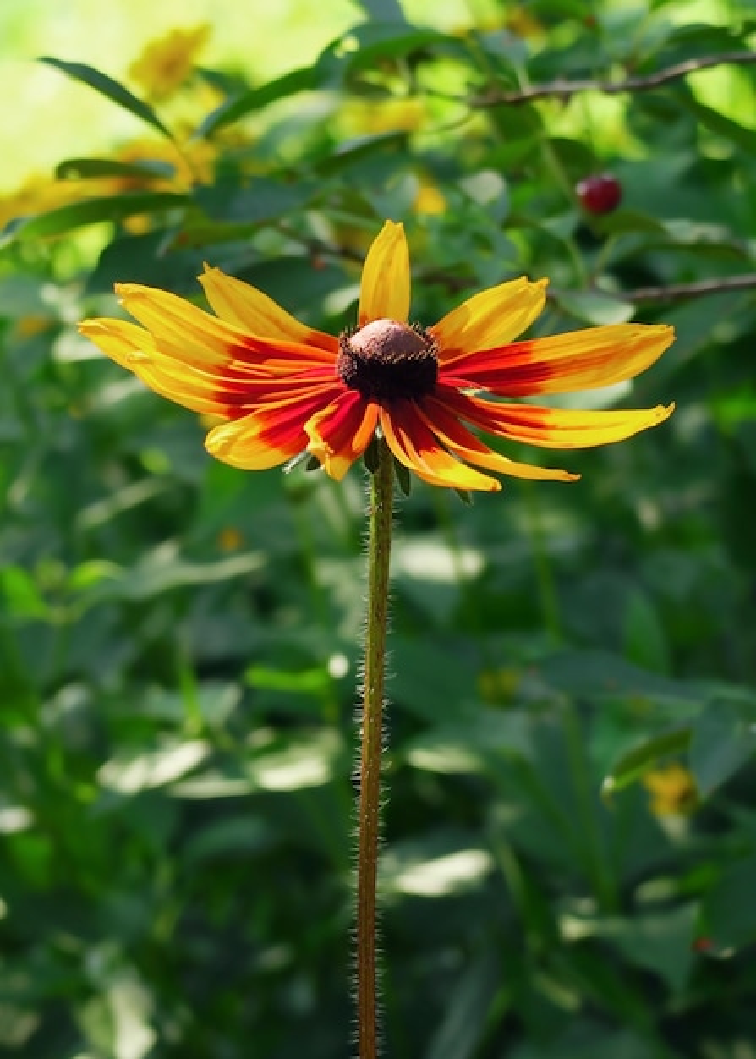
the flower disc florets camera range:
19 inches
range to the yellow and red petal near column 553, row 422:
18 inches
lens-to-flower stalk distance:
18 inches
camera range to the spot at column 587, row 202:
26 inches
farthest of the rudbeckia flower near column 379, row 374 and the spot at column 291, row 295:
the spot at column 291, row 295
